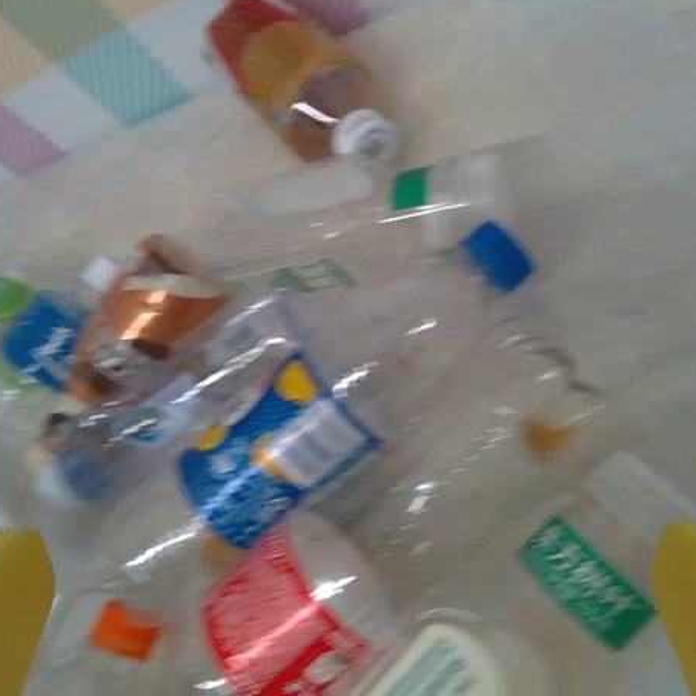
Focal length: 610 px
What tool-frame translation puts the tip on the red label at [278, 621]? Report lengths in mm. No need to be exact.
Left: 23 mm, down: 108 mm and forward: 72 mm
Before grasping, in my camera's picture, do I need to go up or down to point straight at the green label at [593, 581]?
Down
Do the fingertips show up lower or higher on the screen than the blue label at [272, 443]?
Lower
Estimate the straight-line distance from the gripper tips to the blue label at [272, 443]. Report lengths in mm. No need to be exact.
Approximately 154 mm
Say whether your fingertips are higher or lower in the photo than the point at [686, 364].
Lower
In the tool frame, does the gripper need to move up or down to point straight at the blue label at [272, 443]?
Down
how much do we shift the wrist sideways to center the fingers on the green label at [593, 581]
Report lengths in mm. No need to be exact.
Right: 71 mm
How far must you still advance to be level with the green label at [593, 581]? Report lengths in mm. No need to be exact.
Approximately 55 mm
